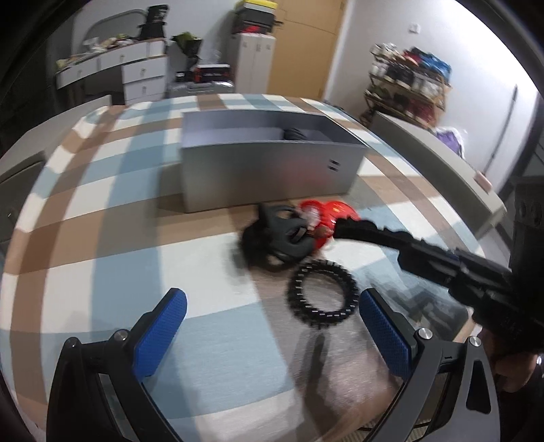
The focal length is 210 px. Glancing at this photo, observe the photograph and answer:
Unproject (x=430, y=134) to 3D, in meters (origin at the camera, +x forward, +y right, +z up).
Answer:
(0.553, 0.591, 0.369)

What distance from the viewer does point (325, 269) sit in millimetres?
157

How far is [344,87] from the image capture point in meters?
1.84

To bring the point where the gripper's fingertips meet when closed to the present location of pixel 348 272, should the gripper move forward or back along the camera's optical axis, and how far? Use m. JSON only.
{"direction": "forward", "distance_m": 0.023}

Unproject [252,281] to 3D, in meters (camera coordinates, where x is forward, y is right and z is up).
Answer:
(0.144, -0.014, -0.034)

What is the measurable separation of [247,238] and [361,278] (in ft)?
0.32

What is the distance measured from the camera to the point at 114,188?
183 mm

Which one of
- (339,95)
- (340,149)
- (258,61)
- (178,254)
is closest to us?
(178,254)

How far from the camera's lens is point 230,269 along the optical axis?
0.15 meters

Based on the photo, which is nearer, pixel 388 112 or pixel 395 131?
pixel 395 131

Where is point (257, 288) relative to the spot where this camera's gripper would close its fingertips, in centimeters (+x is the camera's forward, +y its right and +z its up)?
(1.0, -1.0, -0.4)

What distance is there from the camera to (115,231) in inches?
5.85

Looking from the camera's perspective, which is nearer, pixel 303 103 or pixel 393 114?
pixel 303 103

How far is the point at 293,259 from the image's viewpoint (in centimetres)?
14.9

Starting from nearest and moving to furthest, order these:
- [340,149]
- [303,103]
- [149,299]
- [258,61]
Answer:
1. [149,299]
2. [340,149]
3. [303,103]
4. [258,61]

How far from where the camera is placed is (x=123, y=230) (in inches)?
5.92

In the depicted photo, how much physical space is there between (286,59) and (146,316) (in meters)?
2.42

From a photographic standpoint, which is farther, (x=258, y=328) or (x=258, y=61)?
(x=258, y=61)

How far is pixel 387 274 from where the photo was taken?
165 millimetres

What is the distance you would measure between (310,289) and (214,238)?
0.275ft

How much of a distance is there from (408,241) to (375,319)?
0.206ft

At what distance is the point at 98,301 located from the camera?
0.348ft

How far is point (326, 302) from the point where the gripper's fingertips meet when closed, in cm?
4.3

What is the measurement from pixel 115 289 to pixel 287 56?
2412mm

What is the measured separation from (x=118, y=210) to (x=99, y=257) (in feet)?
0.18

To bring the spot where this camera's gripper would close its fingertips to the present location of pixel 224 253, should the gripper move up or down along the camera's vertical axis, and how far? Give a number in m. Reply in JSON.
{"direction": "up", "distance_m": 0.019}

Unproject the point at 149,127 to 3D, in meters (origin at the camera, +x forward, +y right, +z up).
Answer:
(0.296, -0.222, 0.190)
